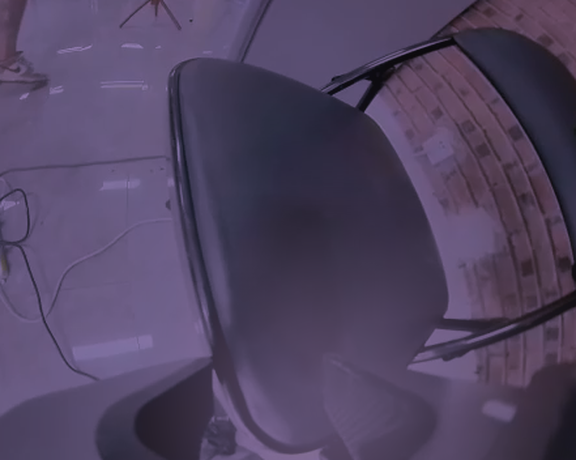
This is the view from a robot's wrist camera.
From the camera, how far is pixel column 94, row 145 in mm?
The z-distance from the camera to pixel column 94, row 145 is 450 mm.
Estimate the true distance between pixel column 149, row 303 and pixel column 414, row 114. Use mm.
The direct distance between pixel column 149, row 303 and pixel column 414, row 114 works out to 1011 mm.
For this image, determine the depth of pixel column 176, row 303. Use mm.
Pixel column 176, row 303 sits 408 mm from the camera.
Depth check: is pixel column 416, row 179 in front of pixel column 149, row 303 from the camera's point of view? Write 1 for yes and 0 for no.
0
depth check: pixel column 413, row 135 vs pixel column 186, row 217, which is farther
Of pixel column 413, row 135 and pixel column 186, row 217, the more remote from the camera is pixel column 413, row 135.
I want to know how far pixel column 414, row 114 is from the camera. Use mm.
Pixel column 414, row 114 sits 622 mm from the camera.
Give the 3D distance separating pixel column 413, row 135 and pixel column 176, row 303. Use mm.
The distance of pixel column 413, row 135 from pixel column 176, row 303 is about 909 mm.
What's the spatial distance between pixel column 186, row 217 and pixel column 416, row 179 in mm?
The real-world distance between pixel column 186, row 217 and pixel column 416, row 179 is approximately 761 mm.
